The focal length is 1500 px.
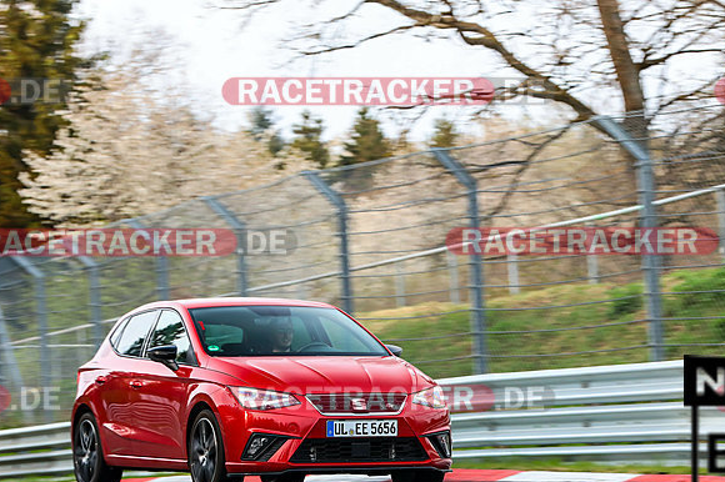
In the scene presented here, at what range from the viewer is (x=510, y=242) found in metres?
13.9

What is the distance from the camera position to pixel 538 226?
14.0 metres

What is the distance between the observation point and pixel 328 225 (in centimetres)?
1497

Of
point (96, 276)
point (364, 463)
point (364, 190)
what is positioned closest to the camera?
point (364, 463)

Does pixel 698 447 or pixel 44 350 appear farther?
pixel 44 350

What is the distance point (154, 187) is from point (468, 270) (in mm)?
21792

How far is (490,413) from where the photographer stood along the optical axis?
13239 mm

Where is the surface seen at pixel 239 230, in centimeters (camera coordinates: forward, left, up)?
(1612, 132, 11)

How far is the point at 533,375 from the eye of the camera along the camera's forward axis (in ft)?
42.1

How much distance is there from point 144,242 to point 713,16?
813 centimetres

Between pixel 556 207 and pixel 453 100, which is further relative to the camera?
pixel 453 100

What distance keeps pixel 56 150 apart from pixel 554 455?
2764cm

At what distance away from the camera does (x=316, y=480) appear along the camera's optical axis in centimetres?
1313

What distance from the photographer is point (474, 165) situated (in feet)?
45.2

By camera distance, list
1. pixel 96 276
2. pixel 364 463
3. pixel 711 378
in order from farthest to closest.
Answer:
pixel 96 276 → pixel 364 463 → pixel 711 378

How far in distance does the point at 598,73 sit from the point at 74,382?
8.30 meters

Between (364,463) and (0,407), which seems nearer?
(364,463)

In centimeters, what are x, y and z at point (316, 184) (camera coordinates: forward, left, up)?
(1489, 45, 56)

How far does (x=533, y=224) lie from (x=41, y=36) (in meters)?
32.2

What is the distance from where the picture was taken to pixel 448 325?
14.5 meters

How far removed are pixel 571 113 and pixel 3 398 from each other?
908cm

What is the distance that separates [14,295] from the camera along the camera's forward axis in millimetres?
20346

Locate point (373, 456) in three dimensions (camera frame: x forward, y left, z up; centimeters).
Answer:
(1014, -7, -146)
